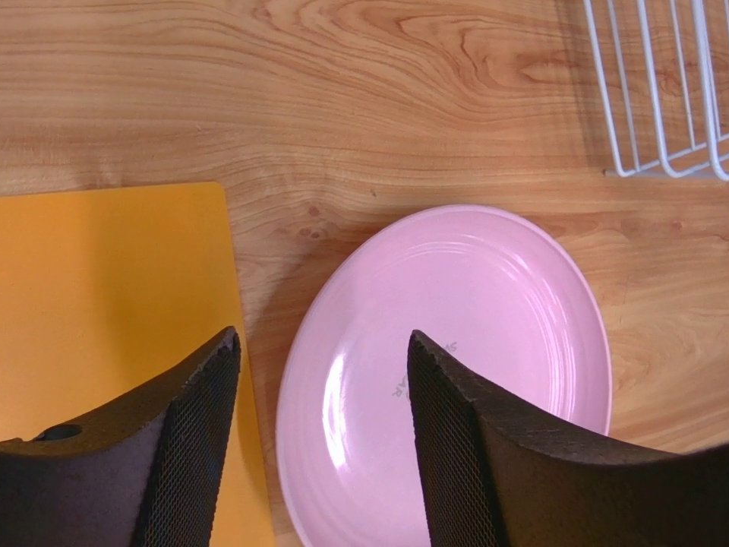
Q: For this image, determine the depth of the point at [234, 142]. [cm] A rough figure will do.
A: 22cm
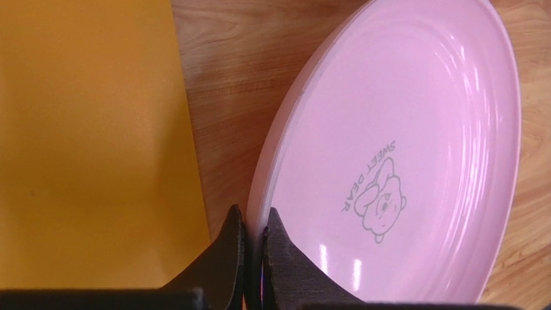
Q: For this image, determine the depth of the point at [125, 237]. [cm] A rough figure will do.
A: 14cm
